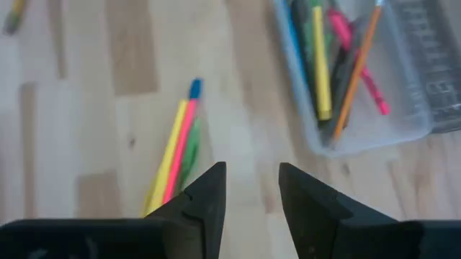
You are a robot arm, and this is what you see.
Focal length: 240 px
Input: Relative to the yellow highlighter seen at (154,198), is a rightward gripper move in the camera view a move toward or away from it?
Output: away from
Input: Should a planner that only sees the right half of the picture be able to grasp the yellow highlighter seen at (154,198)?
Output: no
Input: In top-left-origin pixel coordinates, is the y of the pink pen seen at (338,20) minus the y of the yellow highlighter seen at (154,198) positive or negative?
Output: negative
